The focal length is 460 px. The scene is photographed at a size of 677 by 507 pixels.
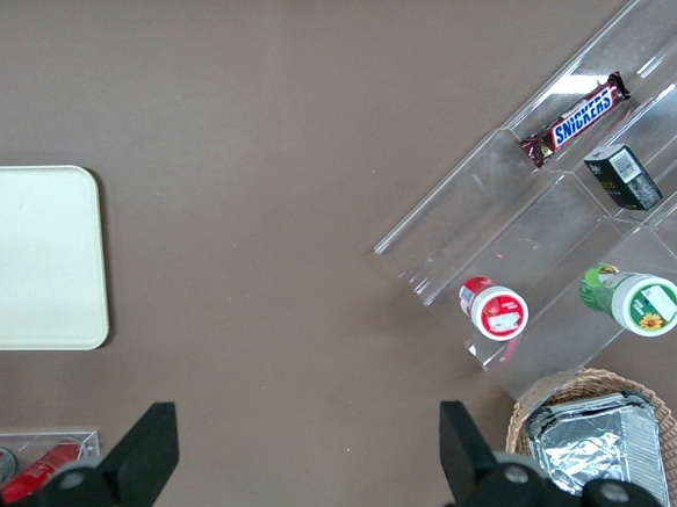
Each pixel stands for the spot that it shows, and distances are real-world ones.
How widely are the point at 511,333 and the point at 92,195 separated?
545 millimetres

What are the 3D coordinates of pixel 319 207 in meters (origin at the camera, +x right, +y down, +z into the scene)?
(-0.025, -0.062, 0.611)

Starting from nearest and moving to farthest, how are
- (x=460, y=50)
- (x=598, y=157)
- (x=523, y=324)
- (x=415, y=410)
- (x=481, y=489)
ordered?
(x=481, y=489) < (x=523, y=324) < (x=598, y=157) < (x=460, y=50) < (x=415, y=410)

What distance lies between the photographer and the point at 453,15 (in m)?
0.568

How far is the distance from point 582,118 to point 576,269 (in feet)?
0.639

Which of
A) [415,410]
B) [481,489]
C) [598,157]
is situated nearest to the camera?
[481,489]

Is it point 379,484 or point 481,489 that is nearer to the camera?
point 481,489

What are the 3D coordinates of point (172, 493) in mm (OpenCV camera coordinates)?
(-241, 349, 680)

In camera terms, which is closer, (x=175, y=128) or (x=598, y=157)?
(x=598, y=157)

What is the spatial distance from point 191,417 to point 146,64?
19.04 inches

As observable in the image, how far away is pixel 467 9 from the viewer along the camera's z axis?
0.567 m

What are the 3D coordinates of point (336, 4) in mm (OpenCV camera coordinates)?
(-3, -311, 572)

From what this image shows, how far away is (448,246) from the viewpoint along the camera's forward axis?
60.8 centimetres

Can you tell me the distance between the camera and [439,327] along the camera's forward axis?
629 mm

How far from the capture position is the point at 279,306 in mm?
632

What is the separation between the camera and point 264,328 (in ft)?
2.092

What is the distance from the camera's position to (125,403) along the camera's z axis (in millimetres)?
665

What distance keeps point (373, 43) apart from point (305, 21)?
0.291 feet

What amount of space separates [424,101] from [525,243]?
22.6 cm

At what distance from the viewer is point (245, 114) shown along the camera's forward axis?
59.6 cm

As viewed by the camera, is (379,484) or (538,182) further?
(379,484)

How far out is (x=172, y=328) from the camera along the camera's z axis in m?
0.645

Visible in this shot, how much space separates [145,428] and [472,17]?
0.599m
